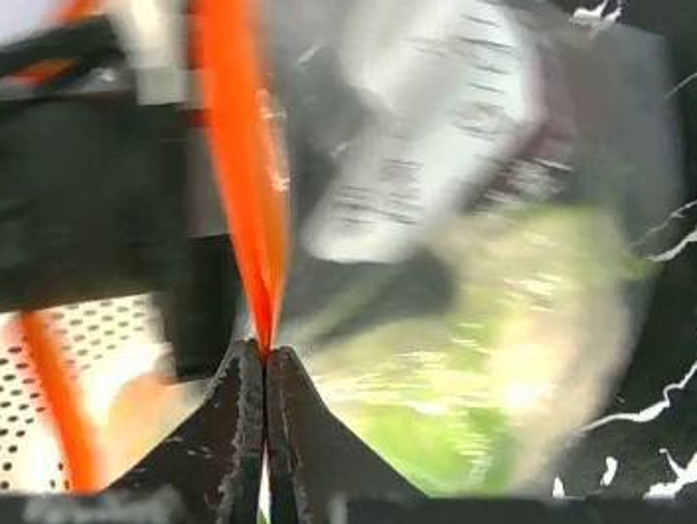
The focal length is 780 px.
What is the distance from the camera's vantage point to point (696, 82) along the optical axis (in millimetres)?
327

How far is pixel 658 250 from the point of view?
32.4 cm

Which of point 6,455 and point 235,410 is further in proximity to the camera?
point 6,455

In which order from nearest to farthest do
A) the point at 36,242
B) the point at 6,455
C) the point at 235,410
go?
the point at 235,410, the point at 36,242, the point at 6,455

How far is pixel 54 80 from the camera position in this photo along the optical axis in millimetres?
184

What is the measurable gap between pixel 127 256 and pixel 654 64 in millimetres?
248

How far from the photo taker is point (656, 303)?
32.2cm

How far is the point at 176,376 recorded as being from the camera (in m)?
0.200

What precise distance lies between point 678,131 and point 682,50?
3.5 cm

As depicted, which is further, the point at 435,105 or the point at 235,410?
the point at 435,105

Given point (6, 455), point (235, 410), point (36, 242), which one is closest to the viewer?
point (235, 410)

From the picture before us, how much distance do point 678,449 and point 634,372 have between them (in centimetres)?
3.3

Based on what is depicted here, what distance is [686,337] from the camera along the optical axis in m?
0.315

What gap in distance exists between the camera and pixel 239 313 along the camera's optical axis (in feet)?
0.661

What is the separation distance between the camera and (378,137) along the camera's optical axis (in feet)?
0.595

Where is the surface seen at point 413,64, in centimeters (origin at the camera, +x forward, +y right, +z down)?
(18.5, 1.5, -4.7)

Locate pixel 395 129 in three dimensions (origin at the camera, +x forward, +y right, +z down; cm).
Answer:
(18.2, 1.1, -3.1)

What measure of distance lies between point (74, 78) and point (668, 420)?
255 millimetres

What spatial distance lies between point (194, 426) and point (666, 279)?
26.6 centimetres

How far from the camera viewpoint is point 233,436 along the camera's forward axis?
0.096 meters

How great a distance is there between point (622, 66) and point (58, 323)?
29.4cm

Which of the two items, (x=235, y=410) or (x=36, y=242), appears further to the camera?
(x=36, y=242)

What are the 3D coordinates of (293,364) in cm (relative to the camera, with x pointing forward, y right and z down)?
(13.0, -0.9, 1.7)
